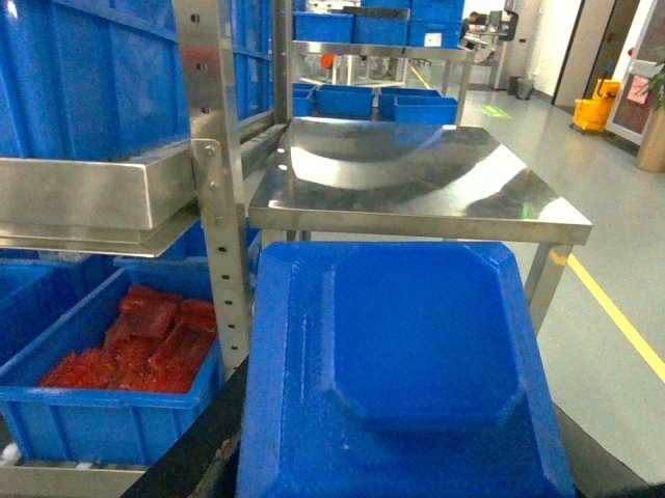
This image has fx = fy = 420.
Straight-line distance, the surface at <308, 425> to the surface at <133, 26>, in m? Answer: 0.629 m
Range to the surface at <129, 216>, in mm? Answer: 437 mm
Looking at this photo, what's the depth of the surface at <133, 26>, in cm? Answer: 53.3 cm
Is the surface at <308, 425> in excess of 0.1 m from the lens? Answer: nope
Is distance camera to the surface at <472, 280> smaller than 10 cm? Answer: yep
